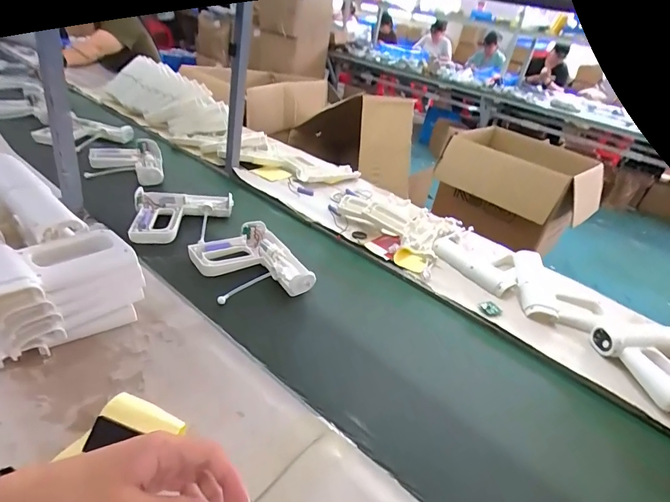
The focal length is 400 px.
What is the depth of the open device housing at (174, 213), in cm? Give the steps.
Opposite edges: (134, 205), (231, 212)
Actual span: about 22.4 cm
Apparent span = sqrt((231 - 134)^2 + (212 - 205)^2) = 97 px
Distance = focal length * actual span / apparent span = 400 * 22.4 / 97 = 92.4 cm
